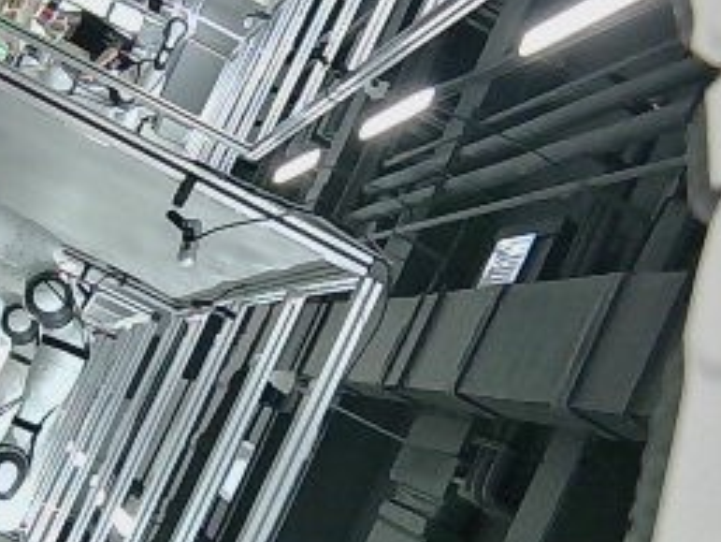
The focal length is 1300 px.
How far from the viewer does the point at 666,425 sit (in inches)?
4.45

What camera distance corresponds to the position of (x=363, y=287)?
7.776 feet

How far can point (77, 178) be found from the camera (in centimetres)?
259.0

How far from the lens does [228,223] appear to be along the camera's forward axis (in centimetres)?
238.2
